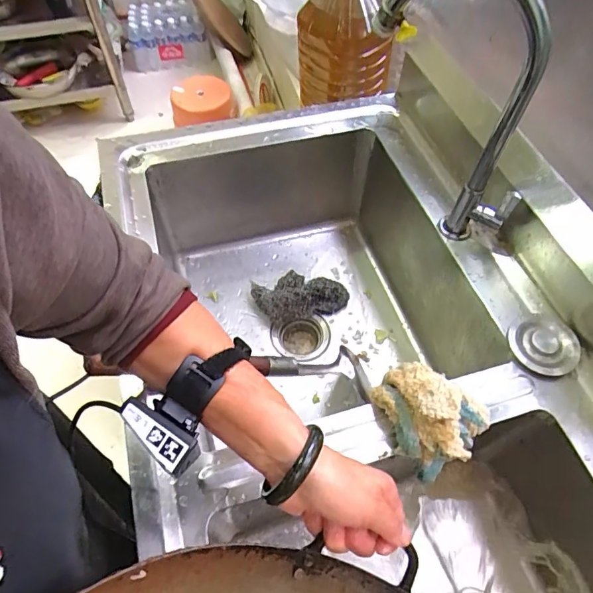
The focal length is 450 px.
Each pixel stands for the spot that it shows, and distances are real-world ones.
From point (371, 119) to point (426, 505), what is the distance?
681 millimetres

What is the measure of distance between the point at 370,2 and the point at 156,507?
1.379m

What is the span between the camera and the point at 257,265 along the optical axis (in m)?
0.985

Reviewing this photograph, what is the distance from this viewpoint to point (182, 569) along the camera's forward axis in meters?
0.323

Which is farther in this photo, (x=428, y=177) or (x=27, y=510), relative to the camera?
(x=428, y=177)

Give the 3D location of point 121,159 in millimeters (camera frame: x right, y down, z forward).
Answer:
(-298, -232, 768)

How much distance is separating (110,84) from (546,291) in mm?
2417

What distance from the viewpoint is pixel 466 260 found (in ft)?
2.200

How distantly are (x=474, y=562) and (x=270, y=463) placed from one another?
507 mm

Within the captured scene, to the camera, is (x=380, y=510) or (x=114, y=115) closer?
(x=380, y=510)

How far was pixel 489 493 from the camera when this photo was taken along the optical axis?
0.688 meters

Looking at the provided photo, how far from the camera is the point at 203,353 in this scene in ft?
1.167

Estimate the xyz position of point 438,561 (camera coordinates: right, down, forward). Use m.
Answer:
(0.210, 0.391, 0.668)

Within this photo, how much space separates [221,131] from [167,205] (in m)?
0.172

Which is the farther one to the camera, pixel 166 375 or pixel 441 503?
pixel 441 503

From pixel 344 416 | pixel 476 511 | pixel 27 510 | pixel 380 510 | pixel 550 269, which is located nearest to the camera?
pixel 27 510

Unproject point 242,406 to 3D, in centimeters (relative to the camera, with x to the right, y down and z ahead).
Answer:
(-4.1, 8.4, 34.7)

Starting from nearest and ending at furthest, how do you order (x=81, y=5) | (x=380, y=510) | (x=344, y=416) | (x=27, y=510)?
1. (x=27, y=510)
2. (x=380, y=510)
3. (x=344, y=416)
4. (x=81, y=5)

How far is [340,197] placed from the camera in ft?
3.308

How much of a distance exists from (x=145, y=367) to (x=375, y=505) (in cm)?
20.6

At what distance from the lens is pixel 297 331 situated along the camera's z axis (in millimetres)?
930

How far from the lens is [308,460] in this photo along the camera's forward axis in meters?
0.337

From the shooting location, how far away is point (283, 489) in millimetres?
333
